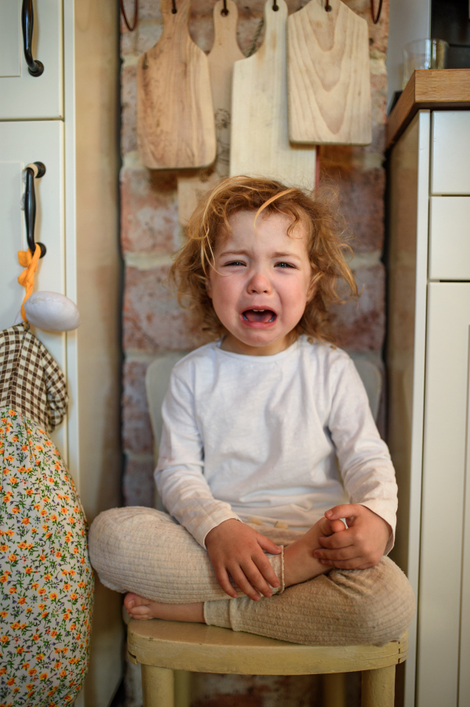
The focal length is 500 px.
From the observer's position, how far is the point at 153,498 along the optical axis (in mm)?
1160

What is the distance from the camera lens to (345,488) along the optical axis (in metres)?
0.92

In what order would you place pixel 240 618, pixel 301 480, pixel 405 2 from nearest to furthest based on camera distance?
pixel 240 618 < pixel 301 480 < pixel 405 2

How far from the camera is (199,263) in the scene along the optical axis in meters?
0.99

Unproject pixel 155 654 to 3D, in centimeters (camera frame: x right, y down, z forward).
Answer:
(-11, 43, 71)

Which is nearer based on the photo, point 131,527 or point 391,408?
point 131,527

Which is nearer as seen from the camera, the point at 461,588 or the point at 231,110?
the point at 461,588

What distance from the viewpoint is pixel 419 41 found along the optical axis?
3.24ft

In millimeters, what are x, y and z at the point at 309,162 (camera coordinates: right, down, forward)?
(149, -383, 1006)

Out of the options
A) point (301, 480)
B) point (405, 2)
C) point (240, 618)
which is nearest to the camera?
point (240, 618)

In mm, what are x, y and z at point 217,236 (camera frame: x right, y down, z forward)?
(-33, -218, 932)

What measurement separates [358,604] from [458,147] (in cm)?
71

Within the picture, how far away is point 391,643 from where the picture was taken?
2.31 ft

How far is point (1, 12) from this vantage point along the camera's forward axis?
0.82 meters

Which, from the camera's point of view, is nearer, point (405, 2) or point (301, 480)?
point (301, 480)

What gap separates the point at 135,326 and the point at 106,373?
13cm

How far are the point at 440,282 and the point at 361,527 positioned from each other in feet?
1.36

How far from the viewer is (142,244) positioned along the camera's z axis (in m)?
1.11

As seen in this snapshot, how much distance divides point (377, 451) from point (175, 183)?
705 mm

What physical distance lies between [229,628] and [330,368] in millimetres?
485

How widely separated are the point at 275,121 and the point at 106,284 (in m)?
0.48

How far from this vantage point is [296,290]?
90 centimetres

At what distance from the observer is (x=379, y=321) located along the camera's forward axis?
1082mm
